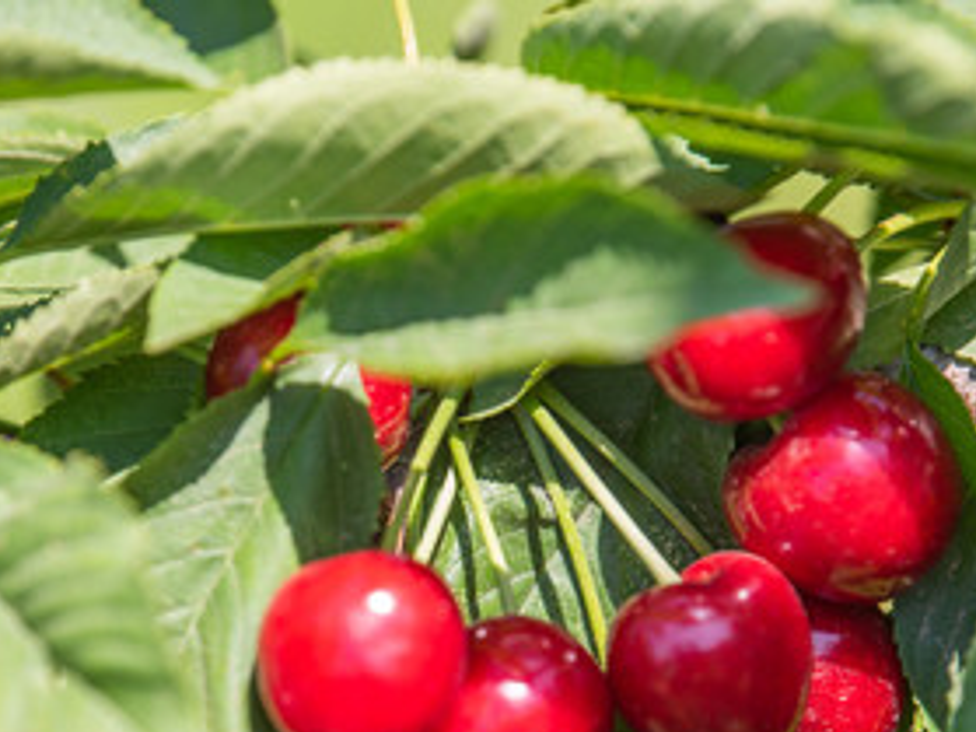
Query: In this photo, does the spot at (515, 485) lie less than 510 millimetres from the point the shot was taken from?
Options: No | Yes
Result: Yes
Query: Estimate depth: the green cherry stem at pixel (603, 495).
Options: 207 millimetres | 133 millimetres | 323 millimetres | 503 millimetres
Result: 323 millimetres
Query: Has the red cherry at pixel (848, 492) got more than 700 millimetres of space between it and the camera?
Options: No | Yes
Result: No
Query: Tell me how far into the scene the green leaf at pixel (344, 148) sits, measured from the camera.
Options: 142 millimetres | 572 millimetres | 1150 millimetres | 285 millimetres
Result: 285 millimetres
Query: How far does the spot at (557, 394) lie from the point of view of this shot?
Options: 159 millimetres | 332 millimetres | 695 millimetres
Result: 332 millimetres
